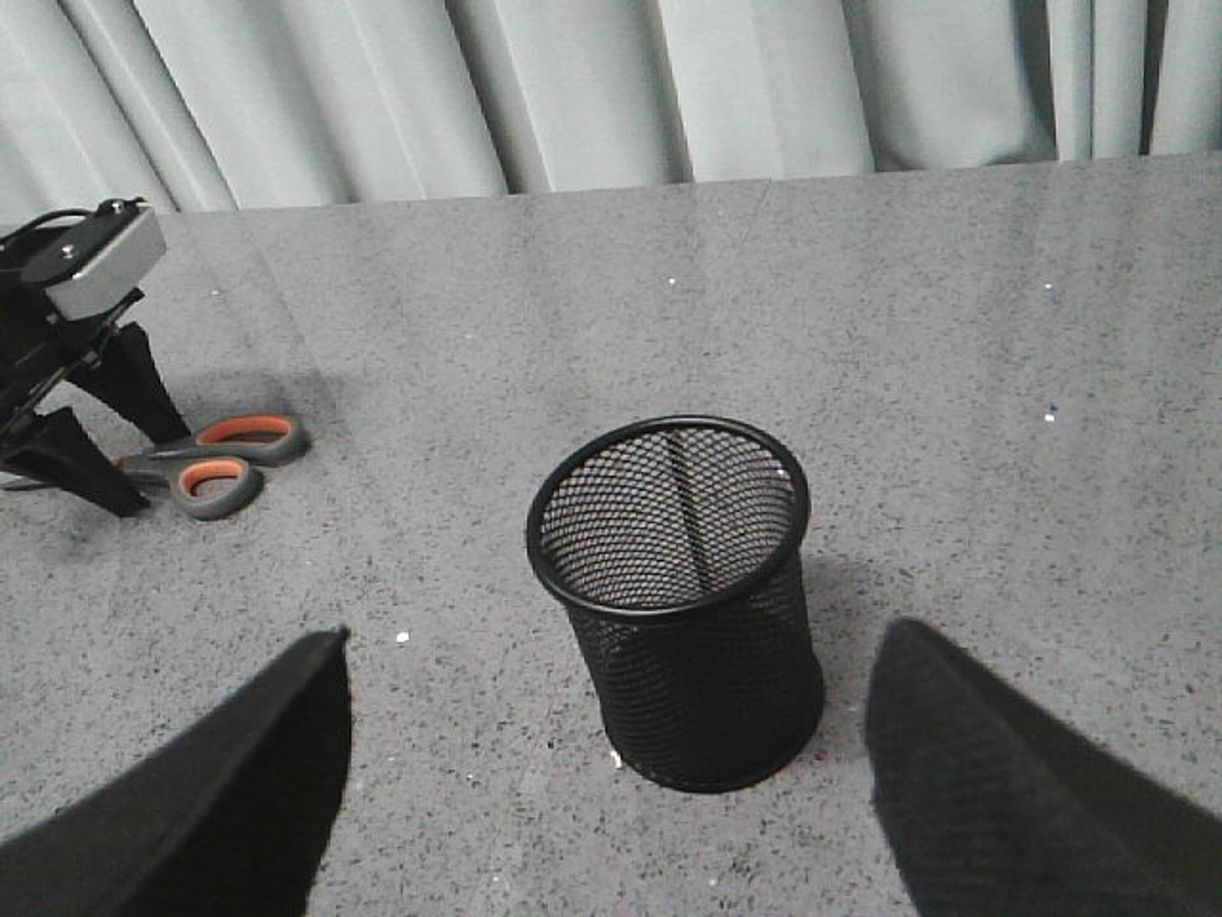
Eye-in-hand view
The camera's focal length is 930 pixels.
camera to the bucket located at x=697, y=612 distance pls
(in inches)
10.3
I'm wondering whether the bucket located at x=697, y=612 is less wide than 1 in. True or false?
False.
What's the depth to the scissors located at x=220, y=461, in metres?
0.512
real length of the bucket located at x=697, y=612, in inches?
5.0
